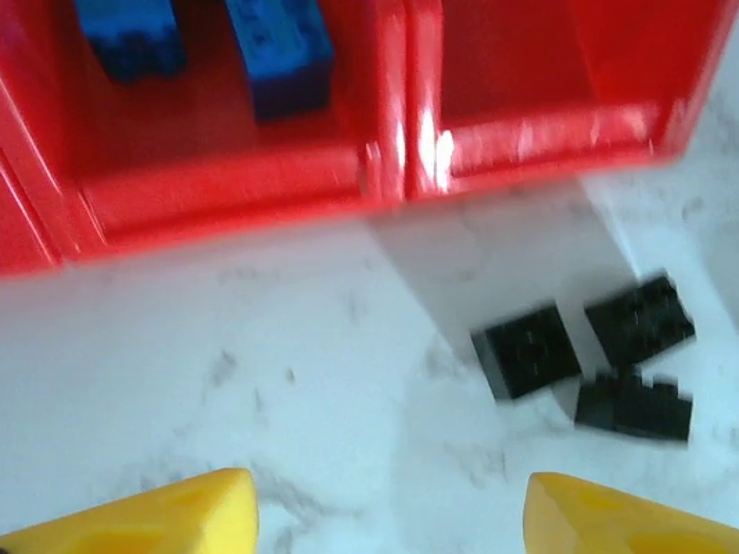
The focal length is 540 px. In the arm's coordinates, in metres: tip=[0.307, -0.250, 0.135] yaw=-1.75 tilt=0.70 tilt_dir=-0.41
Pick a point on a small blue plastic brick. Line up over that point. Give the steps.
Small blue plastic brick: at (282, 35)
Where the gripper would land: (334, 452)
Gap right in the picture ≈ -0.026 m
Gap up in the picture ≈ 0.146 m
Picture right, in the arm's axes = (cos(yaw), sin(yaw)) = (cos(-1.75), sin(-1.75)) = (-0.178, -0.984)
Picture up, in the arm's axes = (-sin(yaw), cos(yaw)) = (0.984, -0.178)
Move = gap right × picture right + gap up × picture up = -0.026 × (-0.178, -0.984) + 0.146 × (0.984, -0.178) = (0.148, 0.000) m
New position = tip + move = (0.307, -0.250) + (0.148, 0.000) = (0.455, -0.250) m
Length of the move = √(0.148² + 0.000²) = 0.148 m
Lined up before the move (within 0.02 m)? 0.148 ≥ 0.02, so no
